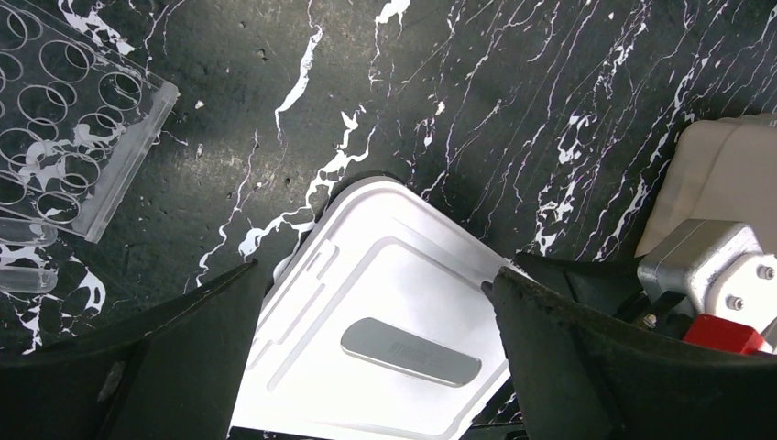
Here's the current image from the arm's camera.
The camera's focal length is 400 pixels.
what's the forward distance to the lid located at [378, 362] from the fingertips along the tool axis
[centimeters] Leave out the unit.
4

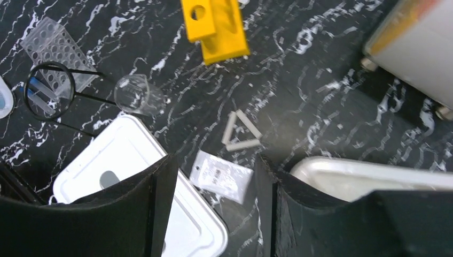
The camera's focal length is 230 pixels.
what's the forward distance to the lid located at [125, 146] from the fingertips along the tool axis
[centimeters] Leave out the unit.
16

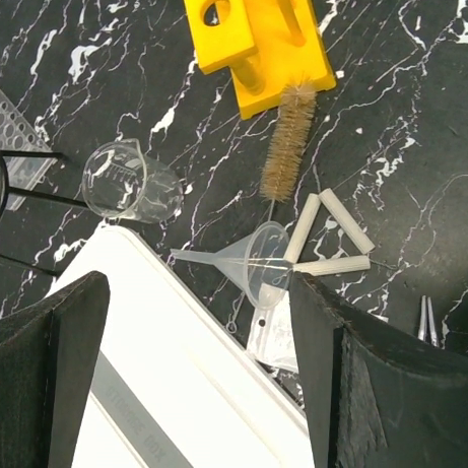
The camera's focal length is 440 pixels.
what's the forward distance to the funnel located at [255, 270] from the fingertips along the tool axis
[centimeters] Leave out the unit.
12

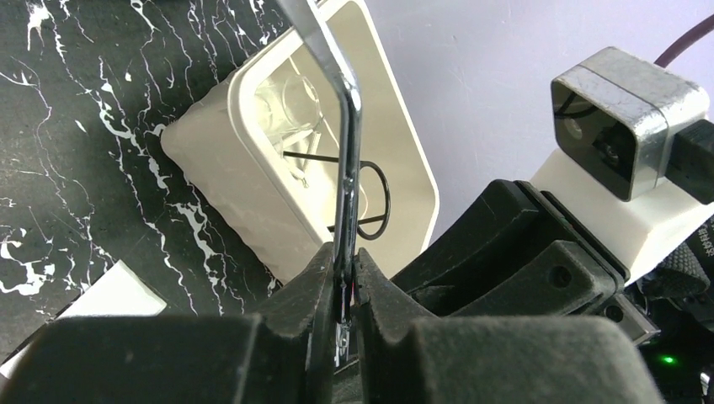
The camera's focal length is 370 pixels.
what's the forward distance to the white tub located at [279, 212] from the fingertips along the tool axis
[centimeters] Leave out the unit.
10

